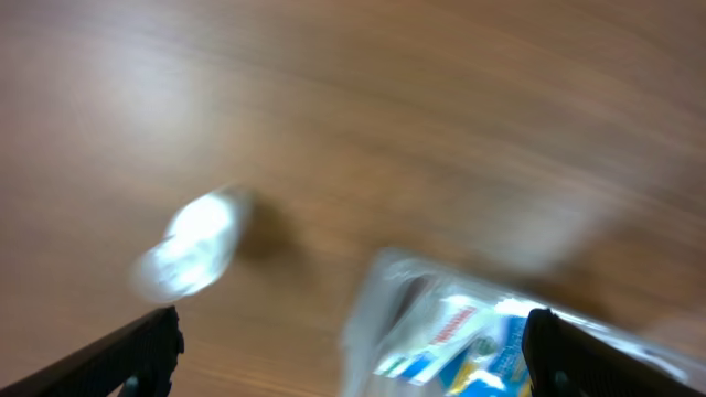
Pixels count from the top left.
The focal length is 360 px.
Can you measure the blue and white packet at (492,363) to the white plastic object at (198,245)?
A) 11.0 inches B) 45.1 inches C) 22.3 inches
A)
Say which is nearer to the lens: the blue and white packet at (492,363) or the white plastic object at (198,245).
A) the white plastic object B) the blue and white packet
A)
